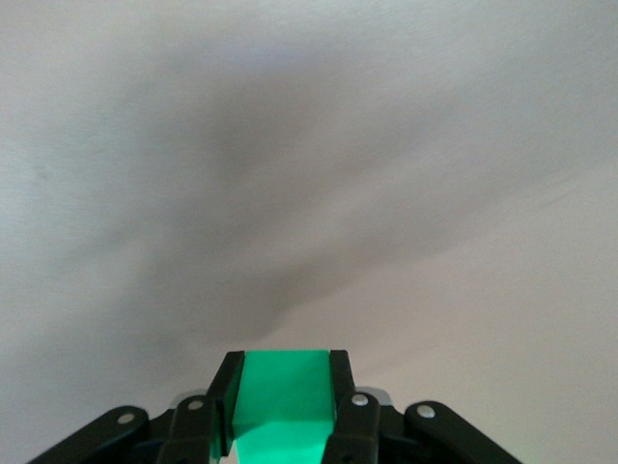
Prompt: Tell me if the surface at [594, 323] is beyond 50 centimeters from the camera.
Response: No

Prompt: Along the viewing direction, how far away is the green cube at [283, 399]?
Response: About 13.4 centimeters

Prompt: How far from the camera would you say the surface at [457, 234] is?
Response: About 22.7 centimeters

Prompt: Which is the closer of the two, the surface at [471, 62] or the surface at [495, 279]?
Response: The surface at [471, 62]

Prompt: Depth check: is the surface at [123, 428] in front of the surface at [554, 137] from the camera's point of view?
Response: Yes

Prompt: I'd like the distance from the camera to the surface at [180, 398].
Response: About 28.4 centimeters

Prompt: Q: distance between the green cube at [283, 399] and the surface at [457, 234]?
Response: About 14.8 centimeters

